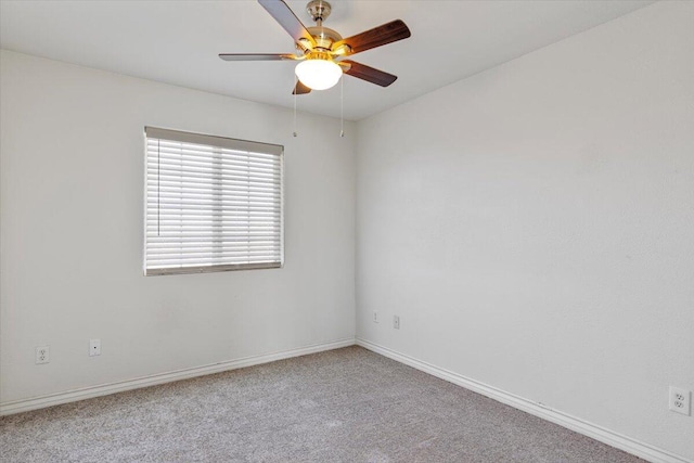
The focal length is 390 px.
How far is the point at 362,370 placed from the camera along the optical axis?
3465mm

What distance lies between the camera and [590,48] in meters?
2.34

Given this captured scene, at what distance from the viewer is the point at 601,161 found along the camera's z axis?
231cm

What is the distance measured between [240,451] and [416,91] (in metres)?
3.01

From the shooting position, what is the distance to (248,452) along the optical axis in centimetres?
217

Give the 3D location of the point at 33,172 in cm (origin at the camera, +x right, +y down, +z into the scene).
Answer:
(-221, -41, 272)

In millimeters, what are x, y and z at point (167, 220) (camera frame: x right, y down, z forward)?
(-1494, -90, 3217)

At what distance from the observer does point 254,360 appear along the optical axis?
363 cm

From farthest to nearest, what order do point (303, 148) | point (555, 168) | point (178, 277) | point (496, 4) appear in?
1. point (303, 148)
2. point (178, 277)
3. point (555, 168)
4. point (496, 4)

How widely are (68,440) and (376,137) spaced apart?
345cm

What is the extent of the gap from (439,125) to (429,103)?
0.24 metres

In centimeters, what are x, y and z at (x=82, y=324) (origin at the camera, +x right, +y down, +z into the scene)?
(-196, 69, 287)

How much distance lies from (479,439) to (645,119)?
205 centimetres

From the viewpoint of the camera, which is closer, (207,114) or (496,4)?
(496,4)

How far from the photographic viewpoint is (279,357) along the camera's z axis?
3.77 metres

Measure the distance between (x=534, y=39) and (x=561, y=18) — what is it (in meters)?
0.24

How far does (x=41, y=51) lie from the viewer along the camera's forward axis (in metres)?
2.66

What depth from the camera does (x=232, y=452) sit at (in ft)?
7.11

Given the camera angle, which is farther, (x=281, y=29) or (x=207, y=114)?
(x=207, y=114)

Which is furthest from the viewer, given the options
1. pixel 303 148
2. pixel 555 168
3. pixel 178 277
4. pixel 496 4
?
pixel 303 148

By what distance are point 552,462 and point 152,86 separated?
3791 mm

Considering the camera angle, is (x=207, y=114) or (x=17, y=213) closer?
(x=17, y=213)

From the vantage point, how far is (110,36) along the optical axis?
2.45 meters
